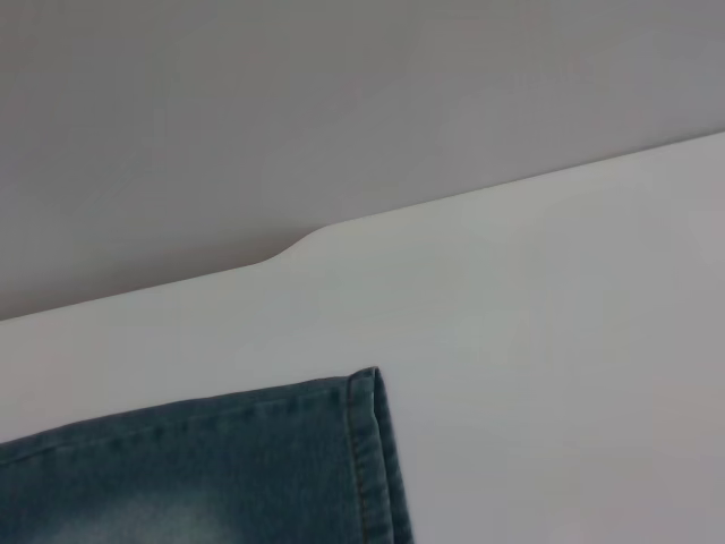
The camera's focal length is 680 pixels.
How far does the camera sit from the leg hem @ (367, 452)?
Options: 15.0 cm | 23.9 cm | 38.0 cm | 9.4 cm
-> 38.0 cm
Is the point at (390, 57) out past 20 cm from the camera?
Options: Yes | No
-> Yes
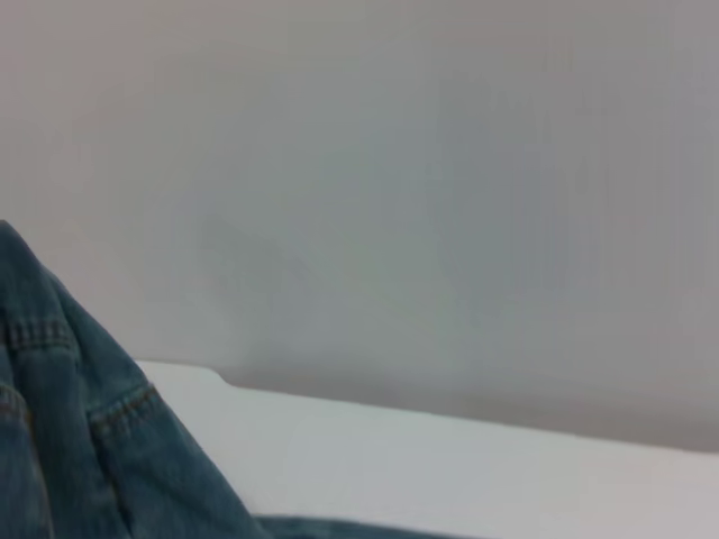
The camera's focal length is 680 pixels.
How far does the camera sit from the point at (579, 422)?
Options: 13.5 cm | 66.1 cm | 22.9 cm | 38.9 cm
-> 38.9 cm
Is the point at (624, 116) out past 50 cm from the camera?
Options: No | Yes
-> No
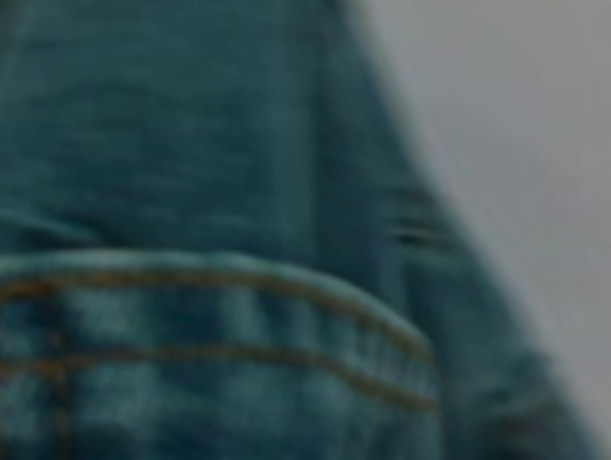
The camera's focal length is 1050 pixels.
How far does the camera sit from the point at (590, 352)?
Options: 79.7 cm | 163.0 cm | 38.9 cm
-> 38.9 cm
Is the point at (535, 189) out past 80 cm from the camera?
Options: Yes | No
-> No
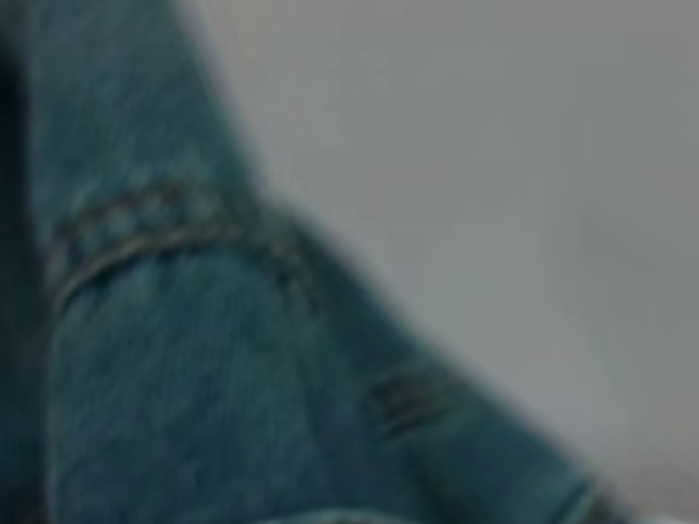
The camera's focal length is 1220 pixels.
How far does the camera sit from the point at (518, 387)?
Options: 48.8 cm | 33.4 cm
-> 48.8 cm
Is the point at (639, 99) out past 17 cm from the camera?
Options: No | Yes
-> Yes
